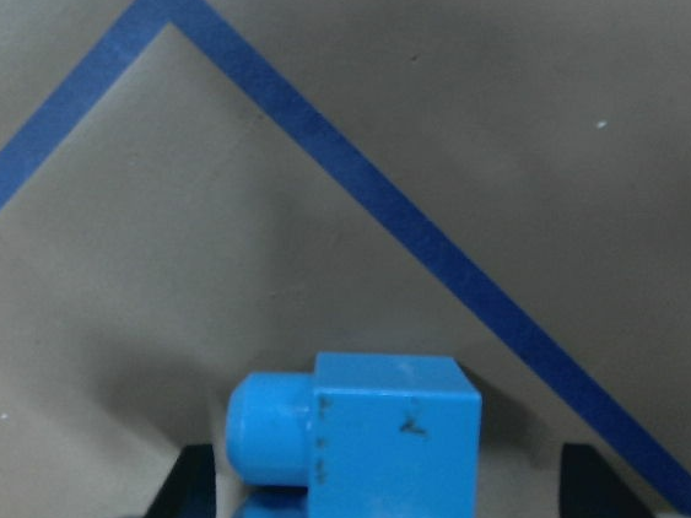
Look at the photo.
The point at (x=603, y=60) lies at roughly 15 cm from the camera.
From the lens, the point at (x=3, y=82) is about 15 cm away.
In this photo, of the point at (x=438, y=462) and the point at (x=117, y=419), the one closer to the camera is the point at (x=438, y=462).
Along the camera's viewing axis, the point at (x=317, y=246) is 15 cm out.
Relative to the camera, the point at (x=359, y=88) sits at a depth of 15 cm.
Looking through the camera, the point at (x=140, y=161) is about 15 cm away.
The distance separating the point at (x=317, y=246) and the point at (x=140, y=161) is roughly 5 cm.
